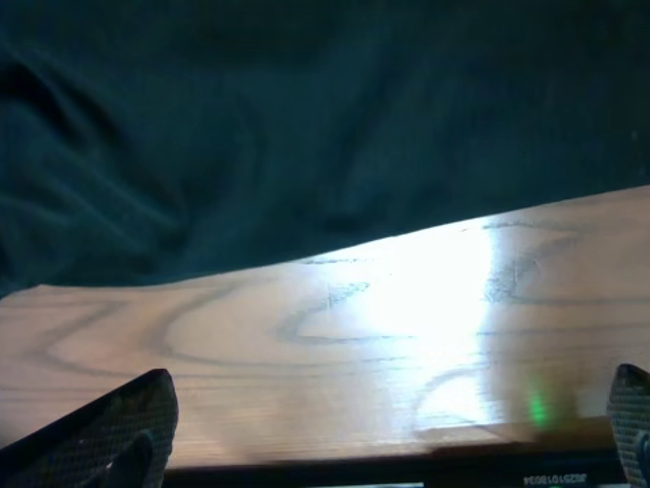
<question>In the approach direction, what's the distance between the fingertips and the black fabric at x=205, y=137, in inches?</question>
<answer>Approx. 5.1 in</answer>
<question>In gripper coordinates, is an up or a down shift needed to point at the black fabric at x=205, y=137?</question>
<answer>Up</answer>
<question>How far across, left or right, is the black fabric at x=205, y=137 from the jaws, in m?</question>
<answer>0.084 m to the left</answer>
